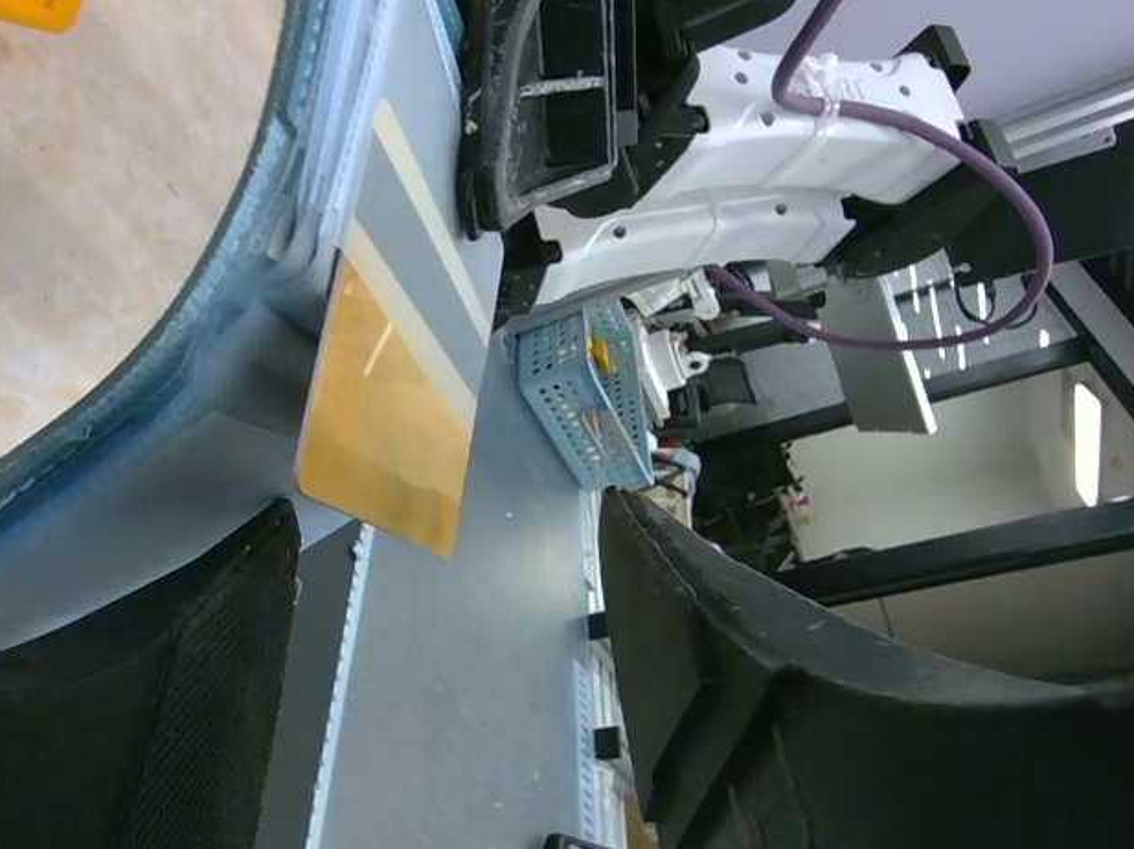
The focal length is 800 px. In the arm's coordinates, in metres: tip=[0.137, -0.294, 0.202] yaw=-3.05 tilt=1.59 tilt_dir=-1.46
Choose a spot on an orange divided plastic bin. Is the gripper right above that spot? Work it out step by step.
Orange divided plastic bin: at (37, 4)
Where the gripper would land: (439, 517)
Gap right in the picture ≈ -0.083 m
Gap up in the picture ≈ 0.248 m
Picture right, in the arm's axes = (cos(yaw), sin(yaw)) = (cos(-3.05), sin(-3.05)) = (-0.996, -0.091)
Picture up, in the arm's axes = (-sin(yaw), cos(yaw)) = (0.091, -0.996)
Move = gap right · picture right + gap up · picture up = -0.083 · (-0.996, -0.091) + 0.248 · (0.091, -0.996) = (0.105, -0.239) m
Target = tip + move = (0.137, -0.294) + (0.105, -0.239) = (0.242, -0.533) m
Distance to move = √(0.105² + (-0.239)²) = 0.261 m
Lined up (within 0.02 m)? 0.261 ≥ 0.02, so no
